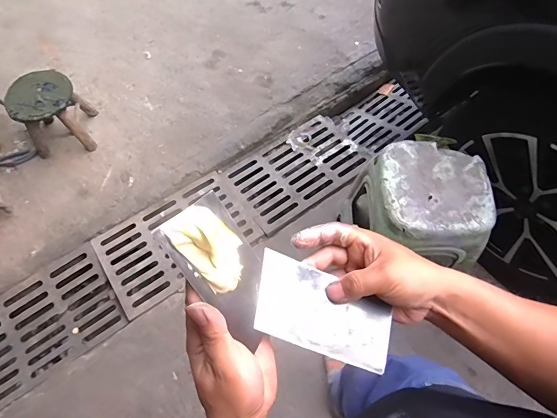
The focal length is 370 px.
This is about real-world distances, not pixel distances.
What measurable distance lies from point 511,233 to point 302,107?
1.107 meters

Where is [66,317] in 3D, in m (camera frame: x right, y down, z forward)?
(-0.876, 0.445, 1.521)

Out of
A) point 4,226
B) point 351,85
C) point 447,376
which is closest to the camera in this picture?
point 447,376

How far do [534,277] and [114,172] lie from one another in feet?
5.747

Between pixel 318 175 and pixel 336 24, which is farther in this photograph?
pixel 336 24

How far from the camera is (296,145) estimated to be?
1.835 metres

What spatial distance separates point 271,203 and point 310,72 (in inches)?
32.56

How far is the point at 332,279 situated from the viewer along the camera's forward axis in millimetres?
368

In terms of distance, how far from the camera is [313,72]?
201.3cm

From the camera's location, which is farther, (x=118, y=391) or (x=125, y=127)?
(x=125, y=127)

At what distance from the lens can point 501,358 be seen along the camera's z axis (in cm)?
35.2

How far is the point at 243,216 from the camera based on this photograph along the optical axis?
1610 millimetres

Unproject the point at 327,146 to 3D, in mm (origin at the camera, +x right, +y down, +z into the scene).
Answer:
(242, -309, 1842)

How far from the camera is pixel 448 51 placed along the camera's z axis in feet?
3.476

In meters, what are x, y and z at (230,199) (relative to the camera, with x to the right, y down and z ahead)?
(-0.211, -0.041, 1.642)

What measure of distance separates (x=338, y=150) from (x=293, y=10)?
0.918 m

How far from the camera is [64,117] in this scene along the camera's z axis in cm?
159.0

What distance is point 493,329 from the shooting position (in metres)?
0.347

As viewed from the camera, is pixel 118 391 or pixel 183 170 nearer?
pixel 118 391

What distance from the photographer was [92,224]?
1.599 meters

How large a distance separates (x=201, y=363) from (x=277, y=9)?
2256 mm

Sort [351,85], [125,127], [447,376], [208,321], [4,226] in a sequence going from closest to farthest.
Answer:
1. [208,321]
2. [447,376]
3. [4,226]
4. [125,127]
5. [351,85]

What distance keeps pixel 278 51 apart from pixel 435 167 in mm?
1330
